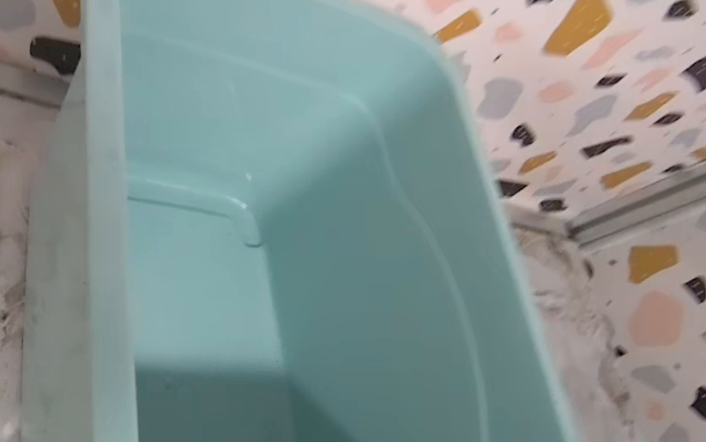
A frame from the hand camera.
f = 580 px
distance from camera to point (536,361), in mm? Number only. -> 302
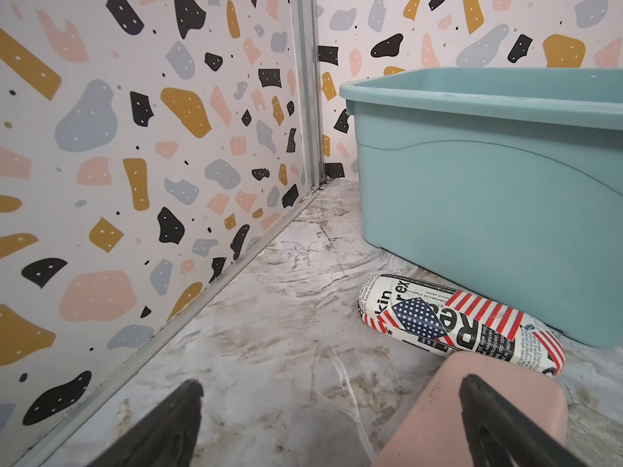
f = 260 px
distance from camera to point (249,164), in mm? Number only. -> 405
